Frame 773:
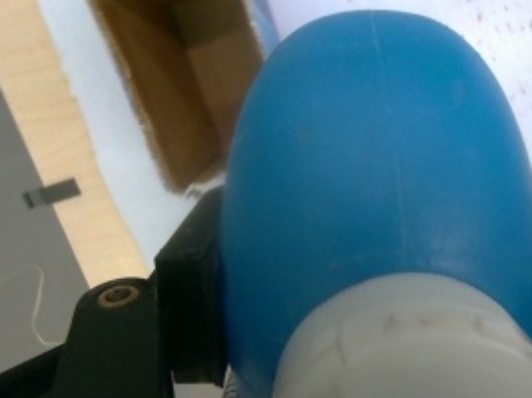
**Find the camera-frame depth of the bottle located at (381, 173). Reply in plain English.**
Roughly 0.069 m.

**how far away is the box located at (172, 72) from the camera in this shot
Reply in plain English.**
Depth: 0.392 m.

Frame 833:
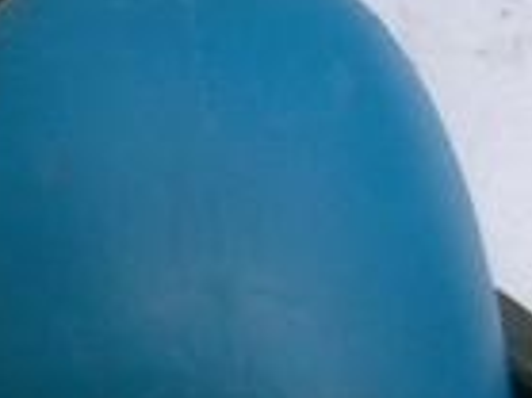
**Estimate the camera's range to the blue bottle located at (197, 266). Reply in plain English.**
Estimated at 0.071 m.

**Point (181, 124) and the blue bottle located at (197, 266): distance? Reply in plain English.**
Looks like 0.014 m.

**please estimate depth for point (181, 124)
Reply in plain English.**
0.076 m from the camera.

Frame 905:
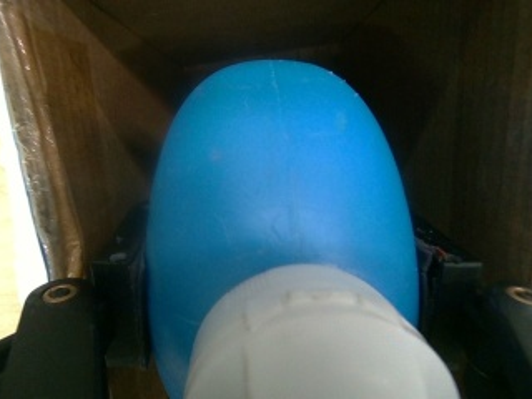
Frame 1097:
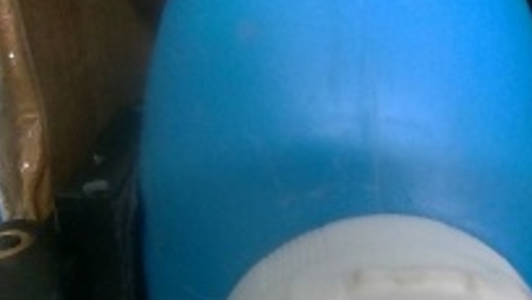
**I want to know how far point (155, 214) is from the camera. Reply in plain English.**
Somewhere near 0.078 m.

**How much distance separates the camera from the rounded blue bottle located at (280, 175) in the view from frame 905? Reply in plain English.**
Around 0.072 m.

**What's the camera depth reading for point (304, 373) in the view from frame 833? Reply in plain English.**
Approximately 0.071 m.

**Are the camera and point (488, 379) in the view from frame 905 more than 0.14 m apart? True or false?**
False

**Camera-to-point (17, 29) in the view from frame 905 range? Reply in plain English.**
0.061 m, roughly.

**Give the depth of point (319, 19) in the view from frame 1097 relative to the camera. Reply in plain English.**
0.070 m, roughly.

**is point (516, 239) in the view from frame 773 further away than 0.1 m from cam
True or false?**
False

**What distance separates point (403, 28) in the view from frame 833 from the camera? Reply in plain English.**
Point (403, 28) in the view from frame 833 sits about 0.398 m away.

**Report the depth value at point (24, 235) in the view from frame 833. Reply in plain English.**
Somewhere near 0.071 m.

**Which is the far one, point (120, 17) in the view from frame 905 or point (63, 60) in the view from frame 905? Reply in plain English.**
Point (120, 17) in the view from frame 905 is further.

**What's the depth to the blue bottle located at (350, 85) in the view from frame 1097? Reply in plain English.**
Looks like 0.069 m.

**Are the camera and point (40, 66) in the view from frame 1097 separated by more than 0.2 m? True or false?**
False

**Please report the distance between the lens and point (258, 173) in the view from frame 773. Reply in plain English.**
Close to 0.077 m.

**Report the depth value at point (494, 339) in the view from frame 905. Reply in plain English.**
Roughly 0.066 m from the viewpoint.

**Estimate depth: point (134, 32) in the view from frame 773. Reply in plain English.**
Point (134, 32) in the view from frame 773 sits about 0.339 m away.

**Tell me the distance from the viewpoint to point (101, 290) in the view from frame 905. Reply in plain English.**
About 0.069 m from the camera.

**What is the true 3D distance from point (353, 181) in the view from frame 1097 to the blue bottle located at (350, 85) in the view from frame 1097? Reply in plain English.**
They're about 0.012 m apart.

